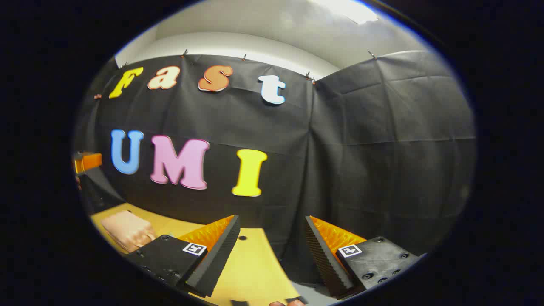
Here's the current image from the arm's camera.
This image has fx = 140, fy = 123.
closer to viewer the spot at pixel 301,121 vs the spot at pixel 313,238: the spot at pixel 313,238
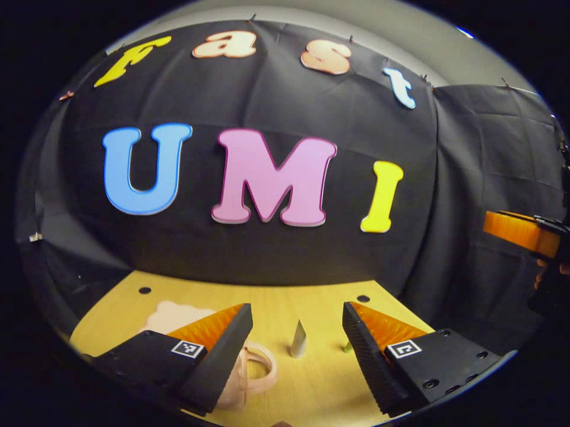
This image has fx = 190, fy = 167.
closer to viewer the spot at pixel 319,325 vs the small pale tube seen at 298,339: the small pale tube seen at 298,339
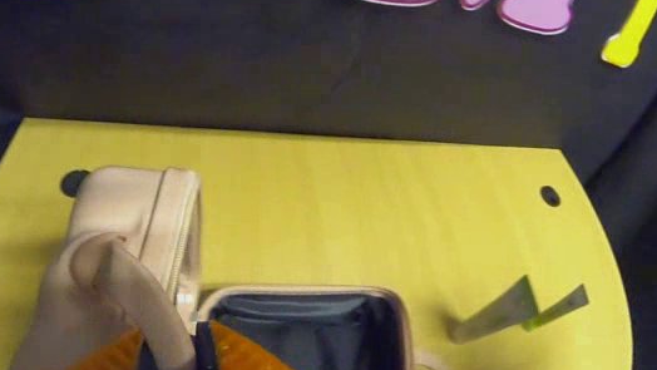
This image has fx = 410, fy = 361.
closer to viewer the spot at pixel 347,354 vs the spot at pixel 396,124: the spot at pixel 347,354
